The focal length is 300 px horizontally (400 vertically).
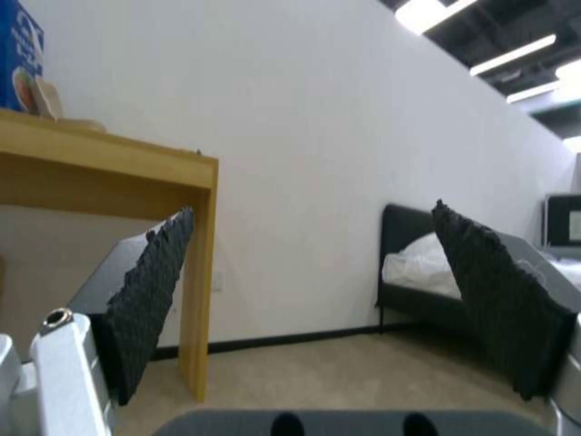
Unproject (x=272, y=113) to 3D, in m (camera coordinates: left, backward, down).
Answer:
(0.127, -1.919, -0.514)

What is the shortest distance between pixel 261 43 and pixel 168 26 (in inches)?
21.82

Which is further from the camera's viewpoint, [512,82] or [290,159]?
[512,82]

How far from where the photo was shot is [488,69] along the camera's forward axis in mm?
5694

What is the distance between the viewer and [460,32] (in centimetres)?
531.3

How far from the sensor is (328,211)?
7.081 feet

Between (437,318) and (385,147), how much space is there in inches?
42.41

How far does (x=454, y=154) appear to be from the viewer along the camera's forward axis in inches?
116.63

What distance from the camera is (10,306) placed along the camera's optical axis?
4.140 ft

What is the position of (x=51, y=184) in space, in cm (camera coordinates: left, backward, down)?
(102.5, -124.1, -10.7)

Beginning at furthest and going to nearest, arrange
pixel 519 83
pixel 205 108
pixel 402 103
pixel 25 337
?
pixel 519 83, pixel 402 103, pixel 205 108, pixel 25 337

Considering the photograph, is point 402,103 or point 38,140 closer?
point 38,140

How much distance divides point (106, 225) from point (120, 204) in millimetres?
154

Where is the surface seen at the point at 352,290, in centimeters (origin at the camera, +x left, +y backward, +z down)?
(-46.8, -227.9, 41.8)

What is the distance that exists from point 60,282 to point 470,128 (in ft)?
11.70

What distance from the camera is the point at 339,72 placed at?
2203 mm

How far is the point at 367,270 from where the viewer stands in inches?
93.11

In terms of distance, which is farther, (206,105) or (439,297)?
(439,297)

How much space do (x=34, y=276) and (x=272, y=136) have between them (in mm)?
1333

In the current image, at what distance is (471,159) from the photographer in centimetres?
312.2

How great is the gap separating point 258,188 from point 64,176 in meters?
0.98

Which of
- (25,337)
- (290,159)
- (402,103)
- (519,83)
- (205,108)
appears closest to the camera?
(25,337)

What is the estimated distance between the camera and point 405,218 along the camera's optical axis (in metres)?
2.51
